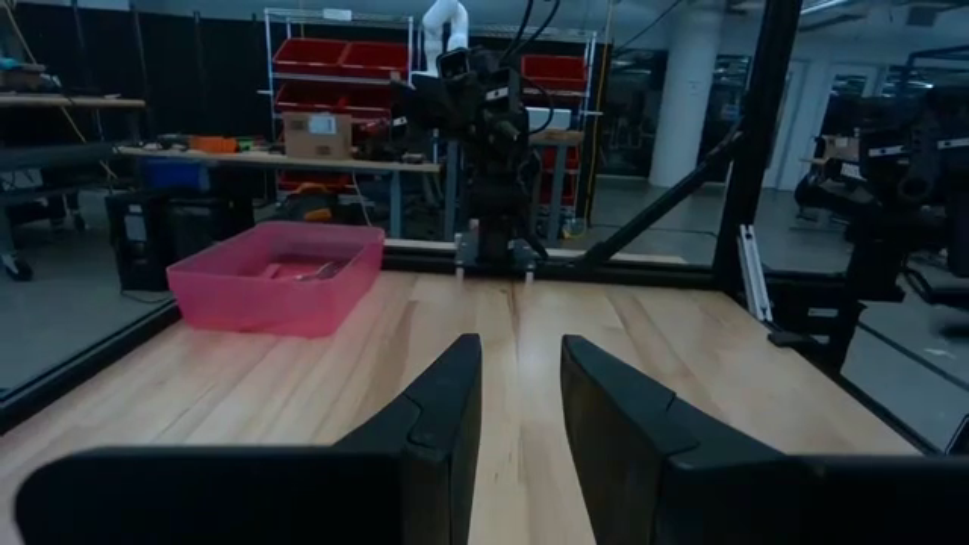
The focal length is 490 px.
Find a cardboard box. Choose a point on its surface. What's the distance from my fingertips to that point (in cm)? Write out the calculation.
Where the fingertips would meet: pixel (533, 363), depth ≈ 11.0 cm
Cardboard box: pixel (318, 130), depth ≈ 262.9 cm
Ahead = object depth - fingertip depth = 262.9 - 11.0 = 251.9 cm
Right of the fingertips ≈ -92.0 cm
Down from the fingertips ≈ -80.7 cm
Total distance = √(ahead² + right² + down²) = √(251.9² + (-92.0)² + (-80.7)²) = 280.1 cm
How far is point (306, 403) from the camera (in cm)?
42.2
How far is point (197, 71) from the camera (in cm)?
367.8
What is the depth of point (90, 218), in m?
3.758
